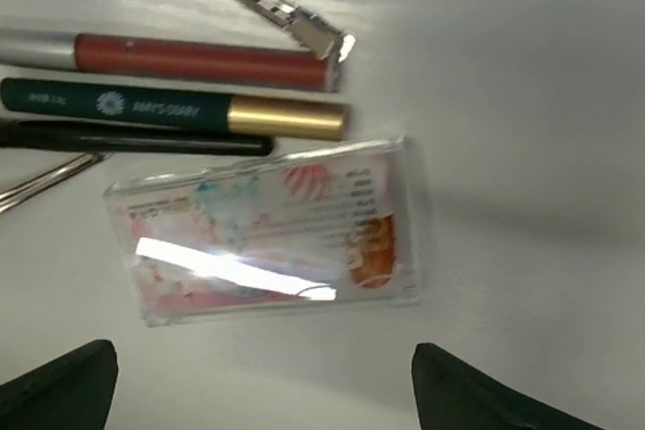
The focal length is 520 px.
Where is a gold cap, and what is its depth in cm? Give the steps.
Location: (263, 117)
Edges: (229, 113), (345, 123)
Span in pixels = sqrt((345 - 229)**2 + (123 - 113)**2) = 116 px
Physical span ~ 4.1 cm
Distance from the camera = focal length * physical span / span in pixels = 520 * 4.1 / 116 = 18.4 cm
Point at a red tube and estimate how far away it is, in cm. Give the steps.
Location: (101, 55)
Edges: (74, 52), (336, 73)
Span in pixels = sqrt((336 - 74)**2 + (73 - 52)**2) = 263 px
Physical span ~ 9.3 cm
Distance from the camera = focal length * physical span / span in pixels = 520 * 9.3 / 263 = 18.4 cm
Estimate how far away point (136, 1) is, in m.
0.18
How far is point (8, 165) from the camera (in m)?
0.22
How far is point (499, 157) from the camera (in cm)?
17.9
